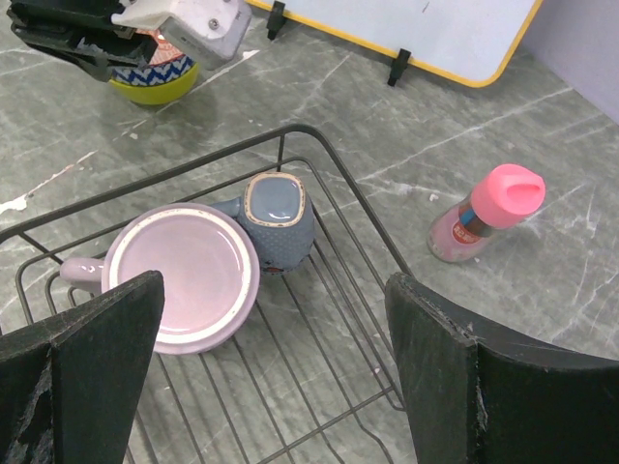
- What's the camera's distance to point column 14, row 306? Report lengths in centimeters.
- Around 34.9 cm.
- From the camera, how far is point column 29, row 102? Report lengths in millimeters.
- Around 419 mm.
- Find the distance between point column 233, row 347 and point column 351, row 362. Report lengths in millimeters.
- Around 105 mm.
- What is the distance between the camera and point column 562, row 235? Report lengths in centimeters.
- Around 45.0 cm.
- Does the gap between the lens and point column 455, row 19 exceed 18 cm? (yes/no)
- Yes.
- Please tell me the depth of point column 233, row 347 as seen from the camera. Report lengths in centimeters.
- Around 36.3 cm.
